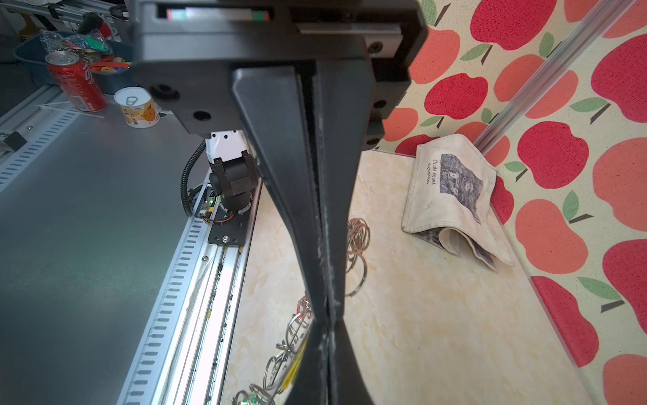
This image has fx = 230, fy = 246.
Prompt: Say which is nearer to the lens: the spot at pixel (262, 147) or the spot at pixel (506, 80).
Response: the spot at pixel (262, 147)

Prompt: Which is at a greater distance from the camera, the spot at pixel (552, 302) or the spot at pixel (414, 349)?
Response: the spot at pixel (552, 302)

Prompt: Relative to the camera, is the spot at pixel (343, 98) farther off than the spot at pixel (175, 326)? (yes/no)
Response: no

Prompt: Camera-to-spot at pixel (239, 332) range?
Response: 38.8 centimeters

